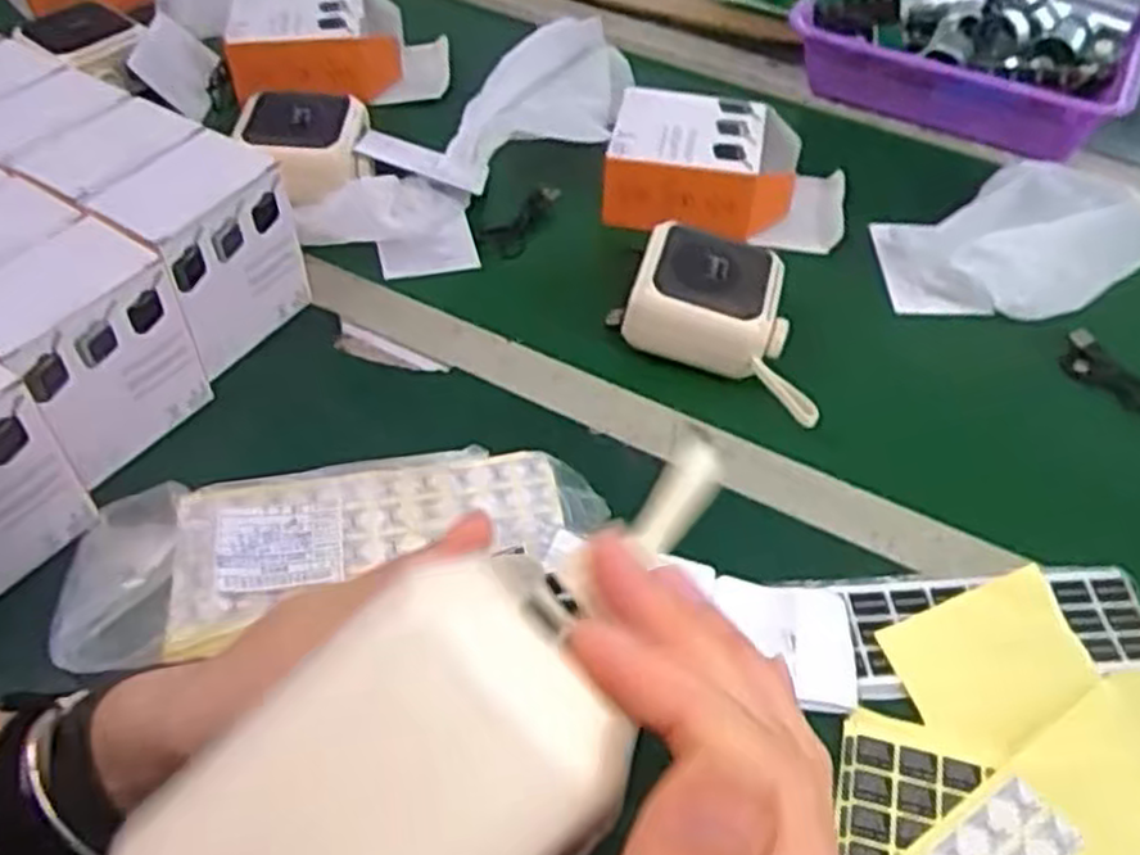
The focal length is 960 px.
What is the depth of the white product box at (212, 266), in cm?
60.1
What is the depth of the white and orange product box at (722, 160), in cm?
73.5
